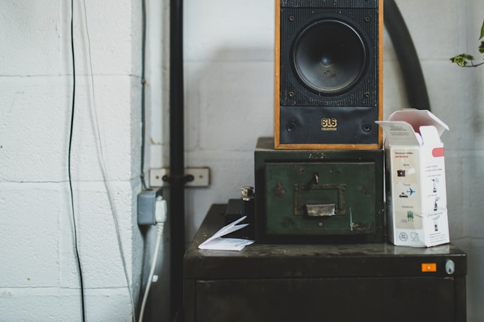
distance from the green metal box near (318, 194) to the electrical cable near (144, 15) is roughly 0.619 metres
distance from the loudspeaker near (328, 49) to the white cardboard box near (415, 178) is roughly 0.279 metres
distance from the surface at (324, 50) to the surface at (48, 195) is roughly 0.667 metres
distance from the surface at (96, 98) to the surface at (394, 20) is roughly 0.704 metres
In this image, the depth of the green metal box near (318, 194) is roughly 0.995 metres.
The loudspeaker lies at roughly 1.048 metres from the camera.
